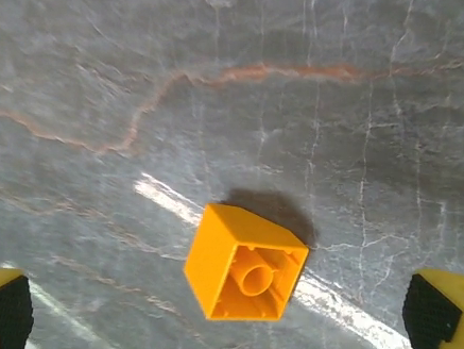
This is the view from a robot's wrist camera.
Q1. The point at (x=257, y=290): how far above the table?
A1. 17 mm.

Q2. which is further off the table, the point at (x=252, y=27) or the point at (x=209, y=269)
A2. The point at (x=209, y=269).

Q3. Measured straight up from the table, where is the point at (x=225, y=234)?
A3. 27 mm.

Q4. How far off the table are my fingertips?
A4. 74 mm.

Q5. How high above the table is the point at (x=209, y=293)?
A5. 28 mm.

